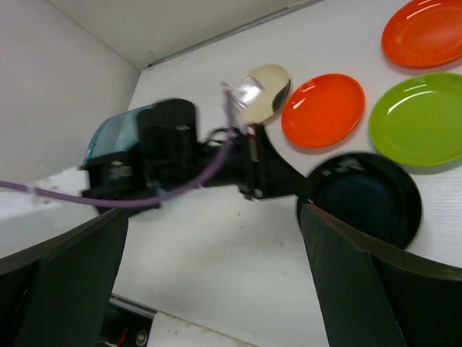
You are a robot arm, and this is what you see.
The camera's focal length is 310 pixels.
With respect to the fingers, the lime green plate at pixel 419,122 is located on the right.
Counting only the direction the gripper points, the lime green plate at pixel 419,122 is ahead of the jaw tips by 25.8 cm.
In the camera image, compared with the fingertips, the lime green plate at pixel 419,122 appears higher.
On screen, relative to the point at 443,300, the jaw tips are higher.
